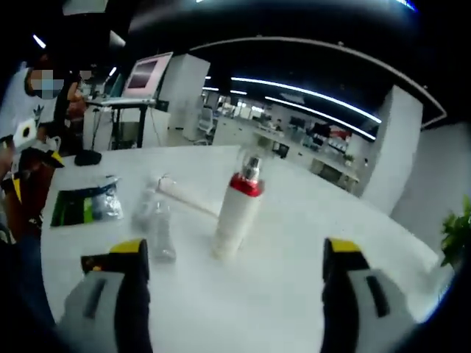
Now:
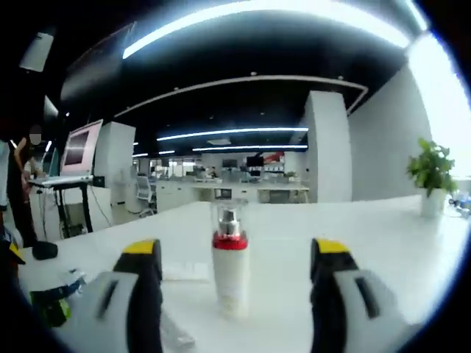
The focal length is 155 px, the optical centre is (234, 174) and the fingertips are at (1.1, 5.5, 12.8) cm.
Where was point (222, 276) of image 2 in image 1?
[226, 213]
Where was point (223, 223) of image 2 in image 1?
[246, 167]
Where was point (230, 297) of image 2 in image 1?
[225, 236]
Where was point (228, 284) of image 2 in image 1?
[229, 222]
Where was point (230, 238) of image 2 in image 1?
[247, 183]
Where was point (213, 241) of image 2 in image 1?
[232, 180]
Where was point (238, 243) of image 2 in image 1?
[252, 190]
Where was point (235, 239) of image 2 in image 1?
[251, 185]
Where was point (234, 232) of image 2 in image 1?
[252, 179]
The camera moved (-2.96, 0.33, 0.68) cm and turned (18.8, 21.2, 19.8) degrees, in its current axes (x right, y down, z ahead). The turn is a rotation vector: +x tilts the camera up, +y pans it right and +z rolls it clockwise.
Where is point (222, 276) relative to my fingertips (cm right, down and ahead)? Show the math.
In image 1: (226, 213)
Lens distortion: too large to triangulate
Depth ≈ 13.8 cm
Right of the camera ≈ -1.3 cm
Down from the camera ≈ 10.8 cm
Offset = (right, down, depth) − fingertips = (-1.3, 10.8, 13.8) − (1.1, 5.5, 12.8) = (-2.4, 5.3, 1.0) cm
Between the fingers? no
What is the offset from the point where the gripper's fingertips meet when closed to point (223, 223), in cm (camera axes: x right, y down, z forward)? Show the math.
In image 1: (246, 167)
Lens distortion: small
Without the rotation = (246, 167) rotated by (-18.8, -21.2, -19.8) degrees = (193, 226)
Disparity in x = 193 − 223 = -30 px
Pixels from centre = 193 − 234 = -41 px
Depth = (focal length × move right − pixels from centre × move ahead) / disparity = (155 × (-2.96) − (-41) × 0.68) / (-30) = (-458.8 − (-27.88)) / (-30) = -430.92 / (-30) = 14.4 cm
Right of the camera ≈ -1.1 cm
Down from the camera ≈ 4.7 cm
Offset = (right, down, depth) − fingertips = (-1.1, 4.7, 14.4) − (1.1, 5.5, 12.8) = (-2.2, -0.8, 1.6) cm
Between the fingers? no
